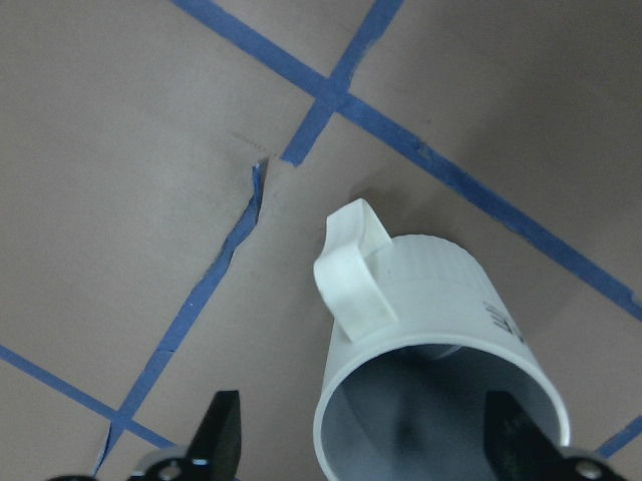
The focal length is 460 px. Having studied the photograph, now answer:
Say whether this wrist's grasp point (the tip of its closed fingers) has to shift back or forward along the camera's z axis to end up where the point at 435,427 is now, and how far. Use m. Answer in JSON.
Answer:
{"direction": "forward", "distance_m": 0.029}

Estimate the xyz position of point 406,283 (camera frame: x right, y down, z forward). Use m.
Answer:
(0.030, 0.016, 0.169)

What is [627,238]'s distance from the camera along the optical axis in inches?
8.41

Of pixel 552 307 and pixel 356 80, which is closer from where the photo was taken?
pixel 356 80

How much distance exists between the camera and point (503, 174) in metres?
0.207

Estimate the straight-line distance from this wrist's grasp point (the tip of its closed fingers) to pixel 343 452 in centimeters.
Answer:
1.8

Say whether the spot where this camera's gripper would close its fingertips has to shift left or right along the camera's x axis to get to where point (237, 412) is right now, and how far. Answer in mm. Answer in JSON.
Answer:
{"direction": "left", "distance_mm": 39}

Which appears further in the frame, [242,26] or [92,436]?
[92,436]

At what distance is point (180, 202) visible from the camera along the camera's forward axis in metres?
0.227

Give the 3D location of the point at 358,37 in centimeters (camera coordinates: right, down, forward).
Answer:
(1.4, -8.3, 19.1)

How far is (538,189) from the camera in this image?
208mm

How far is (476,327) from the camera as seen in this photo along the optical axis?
142 mm

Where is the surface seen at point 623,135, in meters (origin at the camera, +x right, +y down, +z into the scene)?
(0.126, -0.044, 0.196)

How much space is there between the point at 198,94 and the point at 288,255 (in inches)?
3.37

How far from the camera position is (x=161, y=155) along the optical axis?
21.8 cm

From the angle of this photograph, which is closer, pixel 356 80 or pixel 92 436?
pixel 356 80

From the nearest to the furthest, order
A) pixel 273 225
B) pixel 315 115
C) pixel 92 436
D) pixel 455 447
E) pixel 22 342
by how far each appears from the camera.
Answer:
pixel 455 447 → pixel 315 115 → pixel 273 225 → pixel 22 342 → pixel 92 436

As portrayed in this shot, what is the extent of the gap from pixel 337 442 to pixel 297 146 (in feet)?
0.408

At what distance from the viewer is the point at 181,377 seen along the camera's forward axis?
0.270 metres

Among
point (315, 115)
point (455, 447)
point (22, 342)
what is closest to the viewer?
point (455, 447)

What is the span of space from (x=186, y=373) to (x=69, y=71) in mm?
168

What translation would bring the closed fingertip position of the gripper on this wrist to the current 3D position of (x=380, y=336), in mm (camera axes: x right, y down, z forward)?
(5, -28, -16)

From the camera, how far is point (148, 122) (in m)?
0.212

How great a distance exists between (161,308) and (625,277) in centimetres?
23.5

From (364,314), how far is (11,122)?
193 mm

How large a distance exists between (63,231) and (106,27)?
0.105m

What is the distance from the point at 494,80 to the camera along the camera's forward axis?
0.192 m
